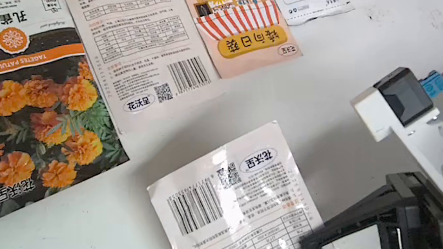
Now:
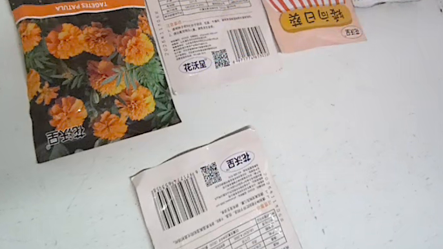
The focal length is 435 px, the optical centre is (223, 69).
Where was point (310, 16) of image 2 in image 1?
[246, 40]
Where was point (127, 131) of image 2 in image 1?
[76, 177]
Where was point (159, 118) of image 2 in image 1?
[108, 159]
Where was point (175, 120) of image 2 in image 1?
[124, 159]
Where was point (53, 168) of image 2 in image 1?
[4, 224]
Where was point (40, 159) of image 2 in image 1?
out of view
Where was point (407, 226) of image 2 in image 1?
hidden
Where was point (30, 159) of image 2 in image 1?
out of view
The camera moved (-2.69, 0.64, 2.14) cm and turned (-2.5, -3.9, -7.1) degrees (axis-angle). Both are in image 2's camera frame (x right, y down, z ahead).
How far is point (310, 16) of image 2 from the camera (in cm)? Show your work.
Match in image 1: (246, 40)
Lens distortion: small
With the camera's turn undone = (246, 40) rotated by (2.5, 3.9, 7.1) degrees = (281, 26)
Parallax in x = 281 − 310 = -29 px
Pixels from centre = 281 − 223 = 58 px
Depth = (focal length × move right − pixels from centre × move ahead) / parallax = (435 × (-2.69) − 58 × 2.14) / (-29) = (-1170.15 − 124.12) / (-29) = -1294.27 / (-29) = 44.6 cm
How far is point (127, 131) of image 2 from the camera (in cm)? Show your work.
Match in image 1: (76, 177)
Lens distortion: small, but non-square pixels can throw off triangulation
Depth by eye ≈ 33.9 cm
